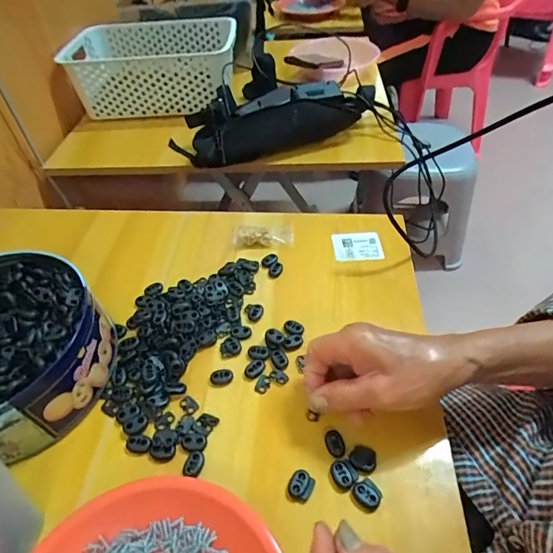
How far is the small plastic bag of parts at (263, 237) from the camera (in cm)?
52.1
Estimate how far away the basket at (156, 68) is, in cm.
85.3
